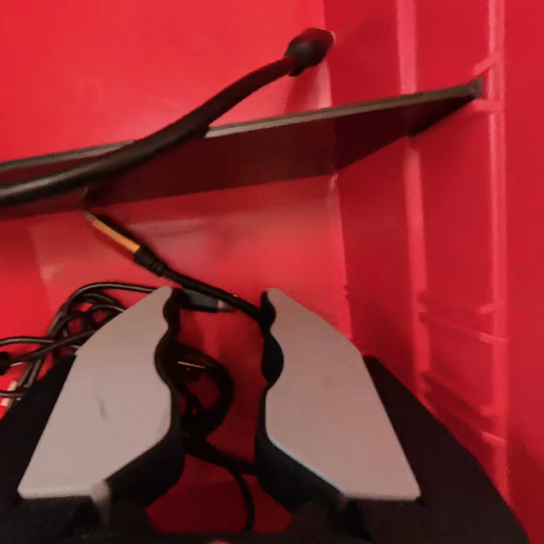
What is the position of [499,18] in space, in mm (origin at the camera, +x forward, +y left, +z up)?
(77, -39, 44)

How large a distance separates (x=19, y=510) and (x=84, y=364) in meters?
0.037

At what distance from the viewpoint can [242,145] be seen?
0.277 ft

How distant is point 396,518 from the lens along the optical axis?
0.184 feet

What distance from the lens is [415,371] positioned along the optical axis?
0.359 ft

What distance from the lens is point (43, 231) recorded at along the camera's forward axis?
0.139m

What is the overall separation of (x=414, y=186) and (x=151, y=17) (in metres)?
0.116

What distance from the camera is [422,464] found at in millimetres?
67

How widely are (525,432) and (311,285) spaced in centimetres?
8.9

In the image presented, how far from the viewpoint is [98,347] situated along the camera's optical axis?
0.087m

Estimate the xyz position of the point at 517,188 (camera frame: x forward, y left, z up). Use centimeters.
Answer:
(7.5, -4.4, 1.4)

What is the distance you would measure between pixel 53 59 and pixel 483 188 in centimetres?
15.2

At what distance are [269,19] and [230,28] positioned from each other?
0.015 meters

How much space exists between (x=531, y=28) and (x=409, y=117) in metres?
0.021

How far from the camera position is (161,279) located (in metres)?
0.145

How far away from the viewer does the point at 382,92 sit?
11.4 centimetres

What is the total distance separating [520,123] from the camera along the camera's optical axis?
0.074 meters

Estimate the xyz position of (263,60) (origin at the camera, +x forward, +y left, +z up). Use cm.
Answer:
(14.8, 0.5, 7.8)
